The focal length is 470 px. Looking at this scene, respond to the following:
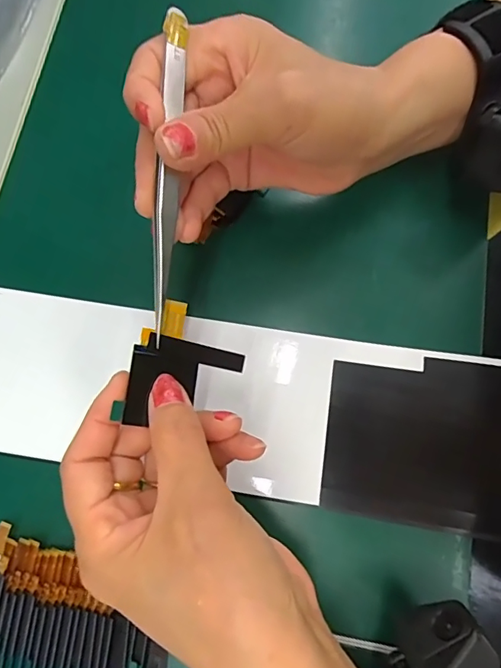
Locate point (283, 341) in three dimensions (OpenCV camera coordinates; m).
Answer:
(0.017, 0.004, 0.248)

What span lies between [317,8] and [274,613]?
1.071 m

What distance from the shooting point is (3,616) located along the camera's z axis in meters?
0.205

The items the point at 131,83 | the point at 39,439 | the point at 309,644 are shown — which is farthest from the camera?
the point at 39,439

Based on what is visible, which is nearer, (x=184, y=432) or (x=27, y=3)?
(x=184, y=432)

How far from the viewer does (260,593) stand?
0.481 feet

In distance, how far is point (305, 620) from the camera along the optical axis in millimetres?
156

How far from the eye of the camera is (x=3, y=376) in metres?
0.250

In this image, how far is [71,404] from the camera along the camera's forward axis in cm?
24.4

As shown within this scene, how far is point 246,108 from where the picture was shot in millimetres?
177

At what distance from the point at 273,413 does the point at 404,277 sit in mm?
102

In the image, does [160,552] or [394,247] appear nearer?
[160,552]

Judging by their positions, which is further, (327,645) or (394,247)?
(394,247)

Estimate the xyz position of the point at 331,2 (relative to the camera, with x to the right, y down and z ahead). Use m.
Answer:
(0.156, -0.635, 0.901)

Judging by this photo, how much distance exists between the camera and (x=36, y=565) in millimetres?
214

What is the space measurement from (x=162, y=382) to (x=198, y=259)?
101 mm

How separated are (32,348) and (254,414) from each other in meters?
0.126

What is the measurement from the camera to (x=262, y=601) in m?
0.145

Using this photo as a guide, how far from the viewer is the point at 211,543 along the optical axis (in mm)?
150

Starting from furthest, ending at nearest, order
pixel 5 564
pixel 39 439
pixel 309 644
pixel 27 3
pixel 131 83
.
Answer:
1. pixel 27 3
2. pixel 39 439
3. pixel 5 564
4. pixel 131 83
5. pixel 309 644

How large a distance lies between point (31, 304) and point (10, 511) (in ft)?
0.357

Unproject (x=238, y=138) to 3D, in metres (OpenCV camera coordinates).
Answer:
(-0.005, -0.076, 0.182)

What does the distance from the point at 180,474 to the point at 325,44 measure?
1105 millimetres
